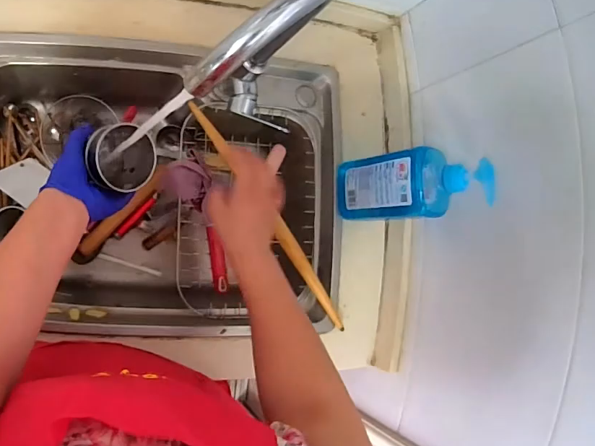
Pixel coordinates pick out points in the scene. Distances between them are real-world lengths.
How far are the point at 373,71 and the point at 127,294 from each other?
23.85 inches

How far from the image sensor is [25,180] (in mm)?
628

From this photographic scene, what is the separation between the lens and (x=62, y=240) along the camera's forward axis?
385 millimetres

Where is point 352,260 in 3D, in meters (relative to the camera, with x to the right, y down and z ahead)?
(0.095, 0.062, 0.751)

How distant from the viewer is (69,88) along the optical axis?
72.3 centimetres

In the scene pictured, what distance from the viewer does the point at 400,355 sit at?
713 millimetres

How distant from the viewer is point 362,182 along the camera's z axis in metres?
0.661

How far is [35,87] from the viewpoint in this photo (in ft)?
2.282

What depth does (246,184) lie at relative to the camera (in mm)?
532

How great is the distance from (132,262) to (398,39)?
63.2 centimetres

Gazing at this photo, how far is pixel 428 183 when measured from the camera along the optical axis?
619 millimetres

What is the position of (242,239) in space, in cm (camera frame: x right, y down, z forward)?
(-6.2, 1.9, 50.3)

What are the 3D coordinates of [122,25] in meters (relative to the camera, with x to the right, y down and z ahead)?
(-0.253, -0.305, 0.594)

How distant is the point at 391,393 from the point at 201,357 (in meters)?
0.340

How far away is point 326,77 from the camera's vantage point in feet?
2.360
